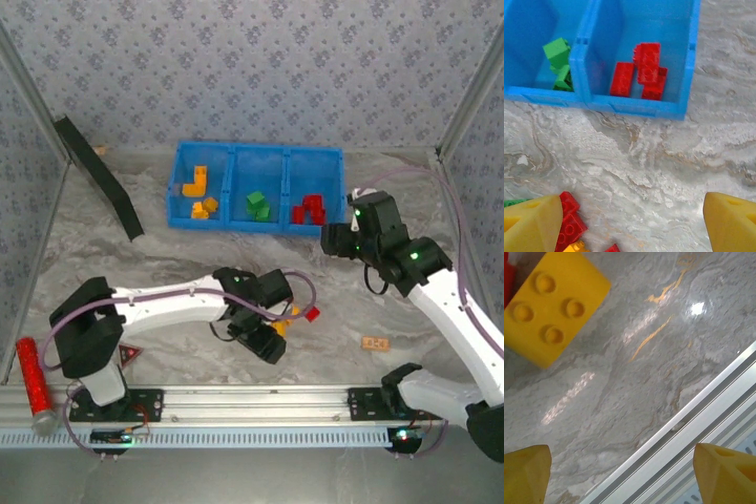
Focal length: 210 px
Camera view: the yellow brick seen at column 549, row 307 left or right of the gripper? Tell me briefly. Left, as far as I can tell.
How should the TCP move vertically in its camera image, up or down, to point straight at the yellow brick seen at column 549, row 307? Tell me briefly. Up, in the camera frame.
What is the depth gap between the gripper fingertips and the yellow brick seen at column 549, row 307, along the approach direction only? Report lengths in cm. Tell me briefly. Approximately 3.0 centimetres.
